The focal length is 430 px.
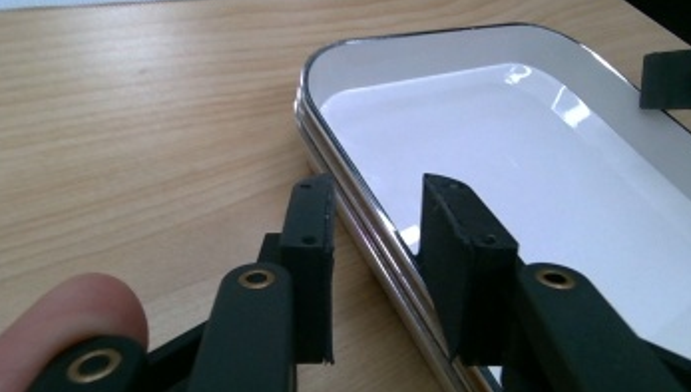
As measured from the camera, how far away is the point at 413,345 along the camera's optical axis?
128 millimetres

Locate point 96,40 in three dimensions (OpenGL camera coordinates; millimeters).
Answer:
(-100, 63, -170)

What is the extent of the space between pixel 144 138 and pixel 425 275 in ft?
0.358

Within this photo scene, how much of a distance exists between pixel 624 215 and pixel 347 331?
12.9cm

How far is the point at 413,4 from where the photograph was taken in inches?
10.02

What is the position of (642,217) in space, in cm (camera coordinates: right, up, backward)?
(12.3, -0.9, -17.9)

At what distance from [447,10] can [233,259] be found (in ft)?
0.689

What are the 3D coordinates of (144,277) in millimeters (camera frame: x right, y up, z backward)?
(-56, -23, -120)

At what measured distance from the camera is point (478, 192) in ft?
0.546

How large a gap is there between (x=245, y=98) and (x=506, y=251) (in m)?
0.131

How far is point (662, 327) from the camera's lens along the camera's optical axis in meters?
0.144

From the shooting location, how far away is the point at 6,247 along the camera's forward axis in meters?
0.115

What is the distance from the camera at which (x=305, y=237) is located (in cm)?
7.5

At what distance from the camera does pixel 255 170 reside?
0.500 feet

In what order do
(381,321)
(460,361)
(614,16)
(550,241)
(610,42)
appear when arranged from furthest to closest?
(614,16) > (610,42) > (550,241) > (381,321) > (460,361)

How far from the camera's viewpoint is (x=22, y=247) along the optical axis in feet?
0.382

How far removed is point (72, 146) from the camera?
0.457ft

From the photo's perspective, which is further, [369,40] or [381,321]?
[369,40]

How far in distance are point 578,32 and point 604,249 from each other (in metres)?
0.192

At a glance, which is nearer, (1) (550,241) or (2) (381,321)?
(2) (381,321)

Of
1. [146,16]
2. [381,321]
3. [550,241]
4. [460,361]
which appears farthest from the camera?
[146,16]

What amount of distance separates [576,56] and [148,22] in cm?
19.6

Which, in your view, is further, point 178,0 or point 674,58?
point 178,0
